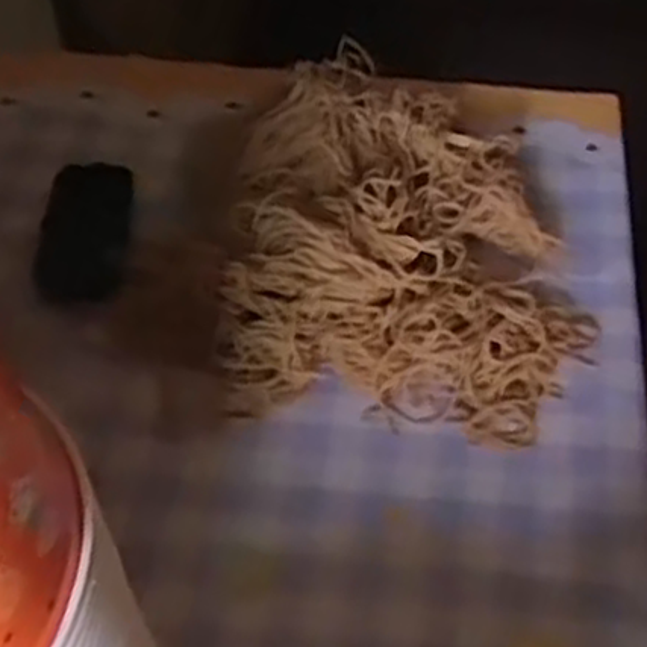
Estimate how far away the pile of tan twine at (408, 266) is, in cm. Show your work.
Edge pixels: (372, 64), (372, 412)
Physical size ≈ 22.5 cm
Size in pixels = 412 - 64 = 348 px
Focal length ≈ 1070 px
Distance = focal length * physical size / size in pixels = 1070 * 22.5 / 348 = 69.2 cm
